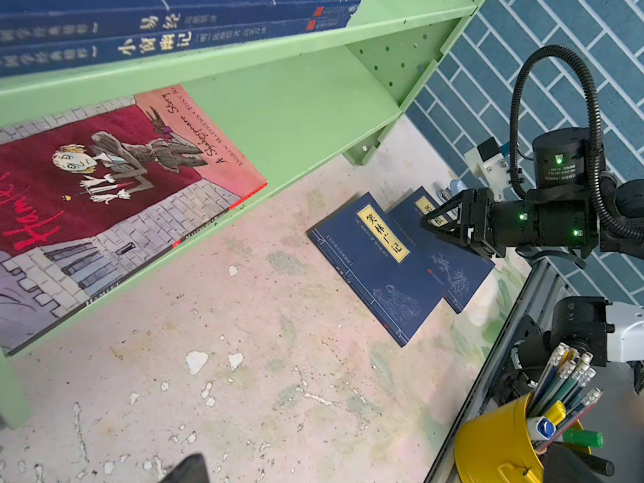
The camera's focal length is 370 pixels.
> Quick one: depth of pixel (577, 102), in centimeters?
62.6
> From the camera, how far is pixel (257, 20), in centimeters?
15.6
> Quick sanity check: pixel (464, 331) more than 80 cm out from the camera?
No
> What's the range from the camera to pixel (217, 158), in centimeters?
31.9
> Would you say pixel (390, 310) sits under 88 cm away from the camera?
Yes
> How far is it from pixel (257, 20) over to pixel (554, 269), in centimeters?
81.4
